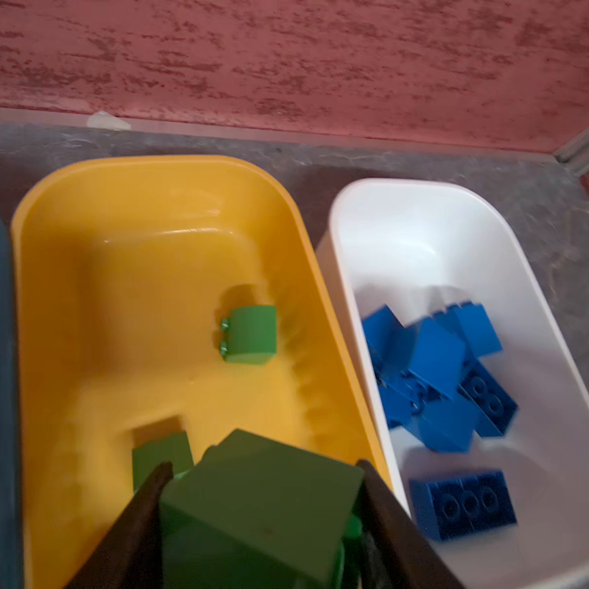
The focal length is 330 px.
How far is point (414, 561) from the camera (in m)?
0.06
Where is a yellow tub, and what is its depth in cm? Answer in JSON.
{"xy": [151, 242], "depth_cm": 25.0}
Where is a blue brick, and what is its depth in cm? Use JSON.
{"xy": [462, 506], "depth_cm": 21.5}
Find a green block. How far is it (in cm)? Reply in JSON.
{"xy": [250, 328], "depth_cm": 21.9}
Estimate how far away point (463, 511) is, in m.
0.21
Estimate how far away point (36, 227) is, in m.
0.18
